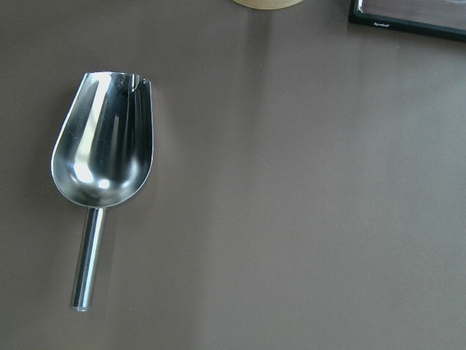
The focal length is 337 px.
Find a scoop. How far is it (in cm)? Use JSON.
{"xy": [105, 146], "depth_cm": 34.4}
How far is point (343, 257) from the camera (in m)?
0.355
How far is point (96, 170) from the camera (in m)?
0.340
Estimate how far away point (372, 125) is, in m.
0.357
